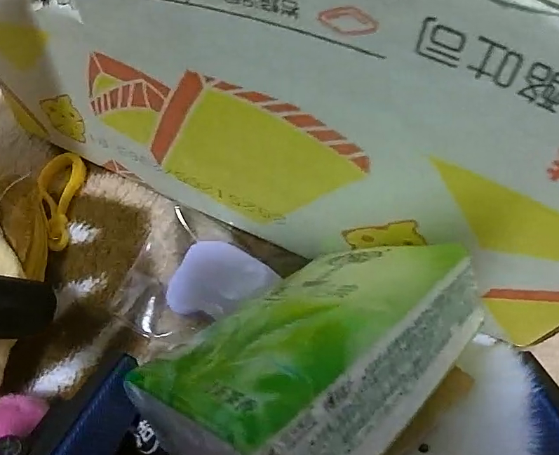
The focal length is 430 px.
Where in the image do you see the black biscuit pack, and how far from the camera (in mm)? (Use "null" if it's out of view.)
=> null
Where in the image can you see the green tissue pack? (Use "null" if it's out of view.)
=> (315, 377)
